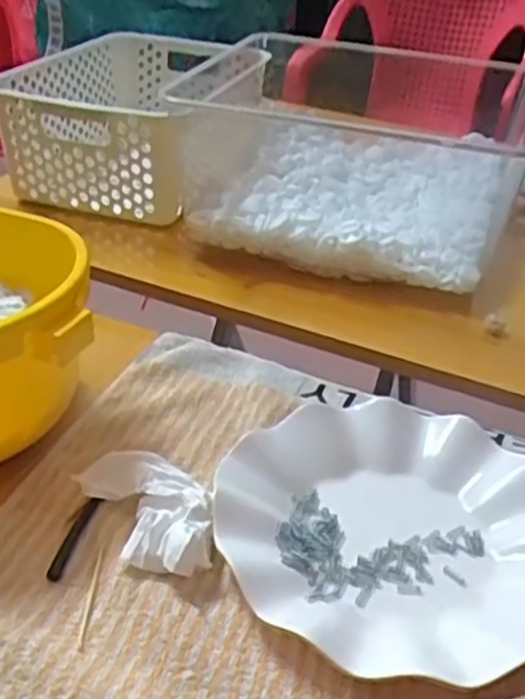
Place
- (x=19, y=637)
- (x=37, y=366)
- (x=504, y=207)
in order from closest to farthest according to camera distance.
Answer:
1. (x=19, y=637)
2. (x=37, y=366)
3. (x=504, y=207)

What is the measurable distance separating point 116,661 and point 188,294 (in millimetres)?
344

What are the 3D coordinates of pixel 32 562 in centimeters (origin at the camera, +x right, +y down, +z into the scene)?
(-11.3, 10.5, 37.3)

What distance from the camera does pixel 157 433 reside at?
461 mm

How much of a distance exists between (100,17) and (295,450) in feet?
4.085

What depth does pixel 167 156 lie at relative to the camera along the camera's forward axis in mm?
667

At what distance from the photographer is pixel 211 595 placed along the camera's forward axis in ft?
1.195

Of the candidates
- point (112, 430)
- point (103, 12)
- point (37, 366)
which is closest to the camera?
point (37, 366)

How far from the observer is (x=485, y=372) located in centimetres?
58.7

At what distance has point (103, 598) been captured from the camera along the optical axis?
1.172 ft

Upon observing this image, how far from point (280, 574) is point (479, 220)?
0.422 meters

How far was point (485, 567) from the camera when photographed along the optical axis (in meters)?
0.384

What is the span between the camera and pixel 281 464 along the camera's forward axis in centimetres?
43.0

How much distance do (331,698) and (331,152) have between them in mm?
584

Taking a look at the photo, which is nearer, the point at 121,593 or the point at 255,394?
the point at 121,593

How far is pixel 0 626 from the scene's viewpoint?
33.5 centimetres

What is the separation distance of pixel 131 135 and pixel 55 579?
420 millimetres

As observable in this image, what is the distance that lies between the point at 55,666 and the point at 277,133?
1.894 ft

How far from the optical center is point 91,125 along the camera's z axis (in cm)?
66.2

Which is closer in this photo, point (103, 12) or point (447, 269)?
point (447, 269)

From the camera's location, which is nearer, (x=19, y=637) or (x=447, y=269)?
(x=19, y=637)

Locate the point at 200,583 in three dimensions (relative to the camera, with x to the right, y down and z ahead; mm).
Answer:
(-30, 114, 368)

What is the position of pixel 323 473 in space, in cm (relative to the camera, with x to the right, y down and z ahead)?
(3.5, 7.2, 43.7)
